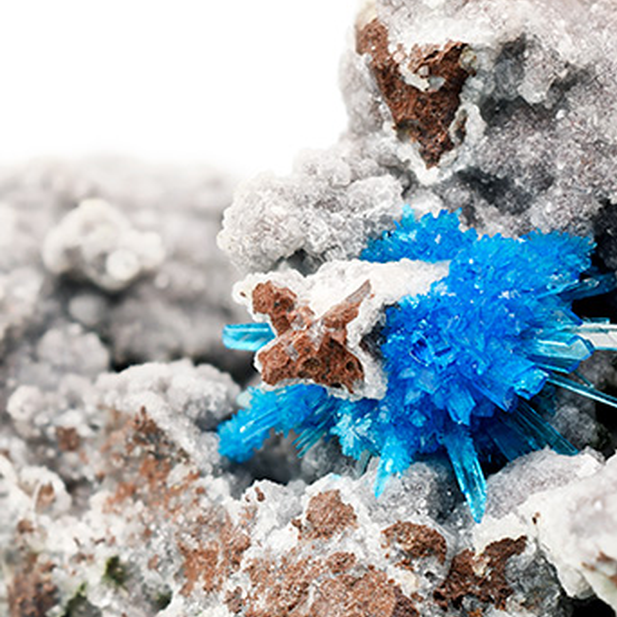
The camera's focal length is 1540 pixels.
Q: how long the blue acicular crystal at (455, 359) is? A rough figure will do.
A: 12 millimetres
